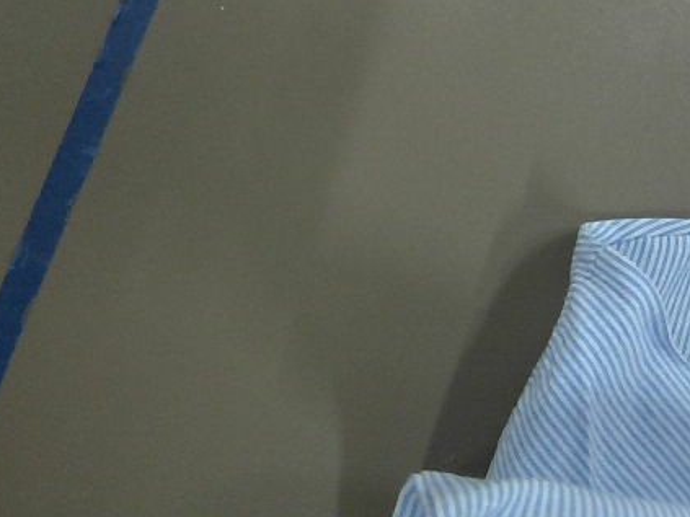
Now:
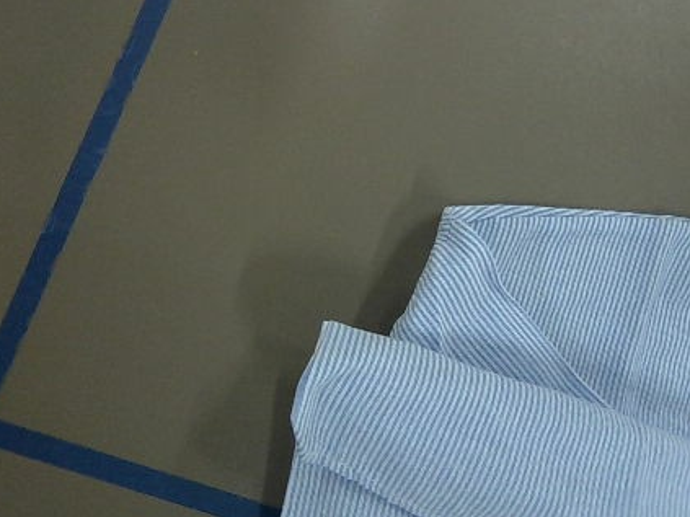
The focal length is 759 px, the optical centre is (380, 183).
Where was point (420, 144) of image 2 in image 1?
[538, 133]
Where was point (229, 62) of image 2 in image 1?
[270, 21]
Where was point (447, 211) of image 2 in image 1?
[584, 230]
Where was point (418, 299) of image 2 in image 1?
[550, 362]
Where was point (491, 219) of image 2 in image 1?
[641, 239]
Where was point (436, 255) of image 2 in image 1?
[577, 299]
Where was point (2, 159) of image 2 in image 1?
out of view
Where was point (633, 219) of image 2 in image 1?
out of view
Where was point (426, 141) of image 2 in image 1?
[547, 128]
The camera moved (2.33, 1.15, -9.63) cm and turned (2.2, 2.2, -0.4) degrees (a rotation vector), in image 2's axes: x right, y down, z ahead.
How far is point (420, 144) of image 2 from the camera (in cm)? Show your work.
In image 1: (538, 133)
Lens distortion: small
With the camera's turn undone = (538, 133) rotated by (-2.2, -2.2, 0.4) degrees = (508, 163)
Disparity in x = 508 - 420 = 88 px
Pixels from centre = 508 - 380 = 128 px
Depth = (focal length * move right - pixels from centre * move ahead) / disparity = (759 * 2.33 - 128 * (-9.63)) / 88 = (1768.47 - (-1232.64)) / 88 = 3001.11 / 88 = 34.1 cm
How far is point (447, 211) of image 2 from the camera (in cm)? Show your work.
In image 1: (584, 230)
Lens distortion: small
With the camera's turn undone = (584, 230) rotated by (-2.2, -2.2, 0.4) degrees = (553, 260)
Disparity in x = 553 - 447 = 106 px
Pixels from centre = 553 - 380 = 173 px
Depth = (focal length * move right - pixels from centre * move ahead) / disparity = (759 * 2.33 - 173 * (-9.63)) / 106 = (1768.47 - (-1665.99)) / 106 = 3434.46 / 106 = 32.4 cm
